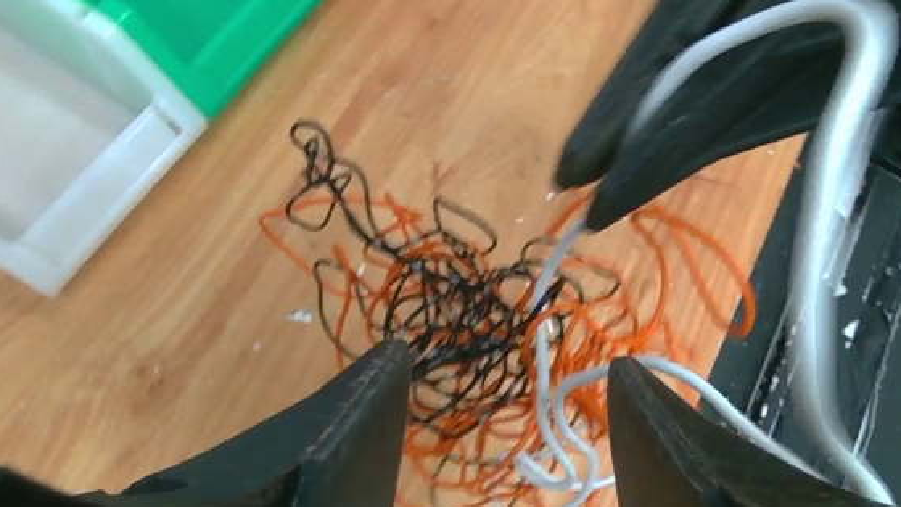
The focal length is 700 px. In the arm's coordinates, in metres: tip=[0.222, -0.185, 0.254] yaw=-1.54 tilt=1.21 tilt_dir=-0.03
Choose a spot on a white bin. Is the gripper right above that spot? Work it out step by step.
White bin: pixel (2, 113)
Where the gripper would land: (439, 456)
Gap right in the picture ~ -0.255 m
Gap up in the picture ~ 0.175 m
Picture right, in the arm's axes = (cos(yaw), sin(yaw)) = (cos(-1.54), sin(-1.54)) = (0.031, -1.000)
Picture up, in the arm's axes = (-sin(yaw), cos(yaw)) = (1.000, 0.031)
Move = gap right * picture right + gap up * picture up = -0.255 * (0.031, -1.000) + 0.175 * (1.000, 0.031) = (0.167, 0.260) m
Goal = tip + move = (0.222, -0.185) + (0.167, 0.260) = (0.389, 0.075) m
Length of the move = sqrt(0.167**2 + 0.260**2) = 0.309 m
Lined up (within 0.02 m)? 0.309 >= 0.02, so no
